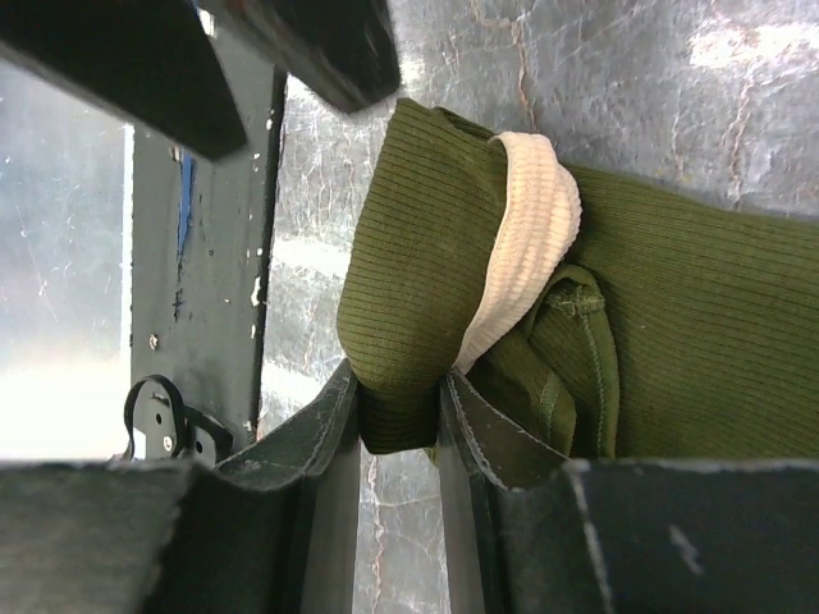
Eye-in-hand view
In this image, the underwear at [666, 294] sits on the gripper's right.
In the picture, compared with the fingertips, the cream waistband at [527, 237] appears higher.
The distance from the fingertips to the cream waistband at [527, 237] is 6 cm.
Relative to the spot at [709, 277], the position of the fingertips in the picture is lower.
